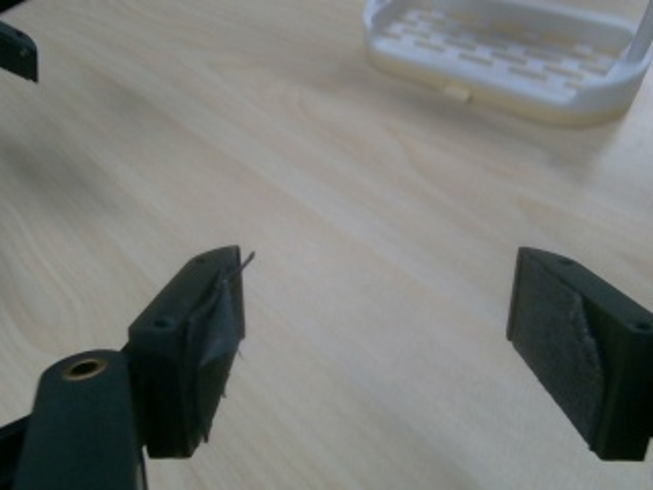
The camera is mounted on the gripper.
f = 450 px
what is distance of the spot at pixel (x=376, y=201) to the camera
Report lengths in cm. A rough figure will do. 22 cm
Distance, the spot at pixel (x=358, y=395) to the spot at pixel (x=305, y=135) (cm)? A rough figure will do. 15 cm
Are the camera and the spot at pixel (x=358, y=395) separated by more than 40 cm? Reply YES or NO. NO
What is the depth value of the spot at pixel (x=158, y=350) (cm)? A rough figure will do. 6 cm
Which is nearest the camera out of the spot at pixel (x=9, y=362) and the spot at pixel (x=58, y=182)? The spot at pixel (x=9, y=362)
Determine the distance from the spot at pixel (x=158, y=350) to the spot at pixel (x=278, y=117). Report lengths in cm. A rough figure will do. 23 cm
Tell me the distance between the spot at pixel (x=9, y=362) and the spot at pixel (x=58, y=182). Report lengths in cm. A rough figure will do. 12 cm
